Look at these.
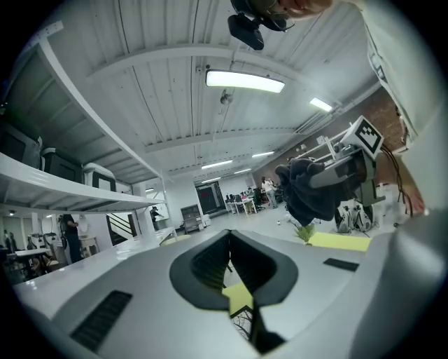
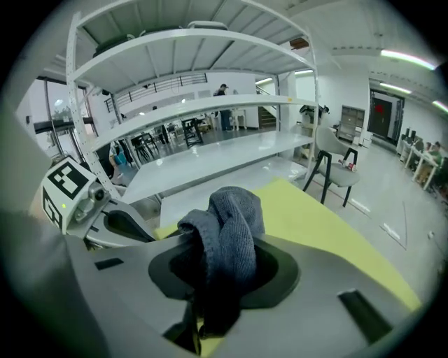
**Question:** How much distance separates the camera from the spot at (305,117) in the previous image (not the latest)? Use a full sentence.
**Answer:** Seen from the camera, the spot at (305,117) in the previous image (not the latest) lies at a depth of 2.8 meters.

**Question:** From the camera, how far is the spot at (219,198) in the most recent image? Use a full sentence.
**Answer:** The spot at (219,198) in the most recent image has a depth from the camera of 0.1 meters.

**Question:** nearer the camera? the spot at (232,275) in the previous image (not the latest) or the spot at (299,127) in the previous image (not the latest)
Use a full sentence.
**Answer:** In the comparison between the spot at (232,275) in the previous image (not the latest) and the spot at (299,127) in the previous image (not the latest), the closer to the camera is the spot at (232,275) in the previous image (not the latest).

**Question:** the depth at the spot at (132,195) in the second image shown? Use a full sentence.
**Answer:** The camera is separated from the spot at (132,195) in the second image shown by 0.5 meters.

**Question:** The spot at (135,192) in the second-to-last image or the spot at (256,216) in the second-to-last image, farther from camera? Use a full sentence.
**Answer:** Of the two, the spot at (135,192) in the second-to-last image and the spot at (256,216) in the second-to-last image, the farther is the spot at (256,216) in the second-to-last image.

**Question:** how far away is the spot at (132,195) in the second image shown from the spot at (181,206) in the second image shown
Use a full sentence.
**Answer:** The distance from the spot at (181,206) in the second image shown to the spot at (132,195) in the second image shown is 0.6 meters.

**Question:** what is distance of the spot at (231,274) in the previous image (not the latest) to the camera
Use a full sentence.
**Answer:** The spot at (231,274) in the previous image (not the latest) appears at a camera distance of 1.4 meters.

